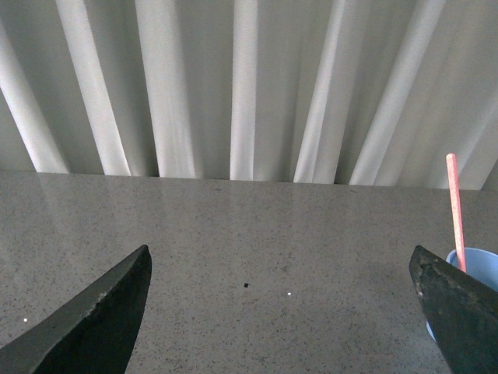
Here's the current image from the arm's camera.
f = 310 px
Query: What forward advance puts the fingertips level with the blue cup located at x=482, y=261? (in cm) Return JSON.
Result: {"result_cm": 18.4}
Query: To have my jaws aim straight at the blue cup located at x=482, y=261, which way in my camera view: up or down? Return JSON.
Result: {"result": "down"}
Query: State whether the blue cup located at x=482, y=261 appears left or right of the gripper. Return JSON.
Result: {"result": "right"}
